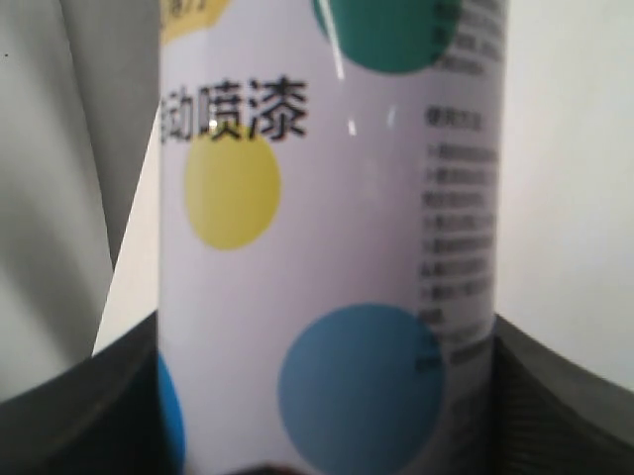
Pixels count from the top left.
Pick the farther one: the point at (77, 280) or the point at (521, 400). The point at (77, 280)
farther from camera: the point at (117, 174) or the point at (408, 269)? The point at (117, 174)
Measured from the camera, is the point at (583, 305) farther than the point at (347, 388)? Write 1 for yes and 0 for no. 1
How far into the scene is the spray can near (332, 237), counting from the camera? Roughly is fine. 7 centimetres
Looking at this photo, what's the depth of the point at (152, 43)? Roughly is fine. 72 centimetres
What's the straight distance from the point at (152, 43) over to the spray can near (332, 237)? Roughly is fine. 74 centimetres
